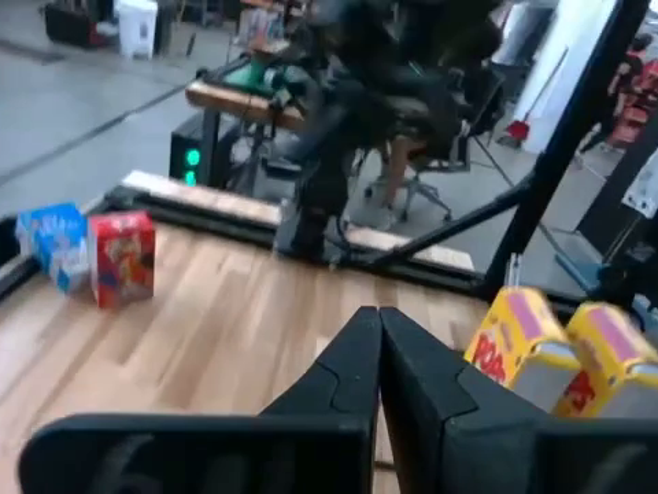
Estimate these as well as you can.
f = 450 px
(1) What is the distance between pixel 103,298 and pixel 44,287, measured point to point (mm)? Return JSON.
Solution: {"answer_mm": 93}
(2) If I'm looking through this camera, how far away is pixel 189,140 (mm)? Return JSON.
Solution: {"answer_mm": 2240}
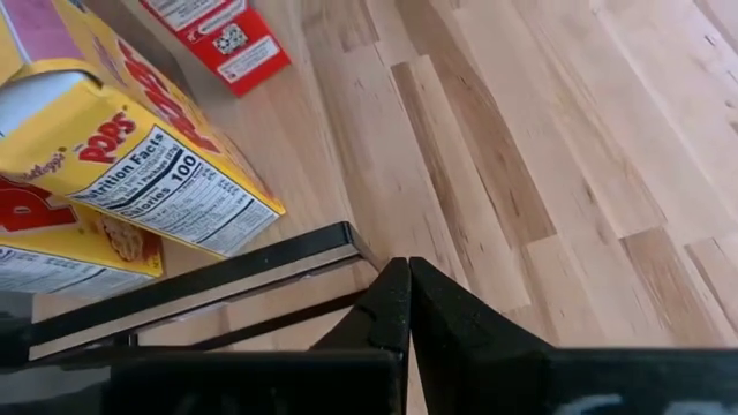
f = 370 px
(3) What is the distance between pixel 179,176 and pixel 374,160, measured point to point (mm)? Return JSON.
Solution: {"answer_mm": 258}
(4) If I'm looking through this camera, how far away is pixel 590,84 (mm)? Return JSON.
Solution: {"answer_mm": 370}
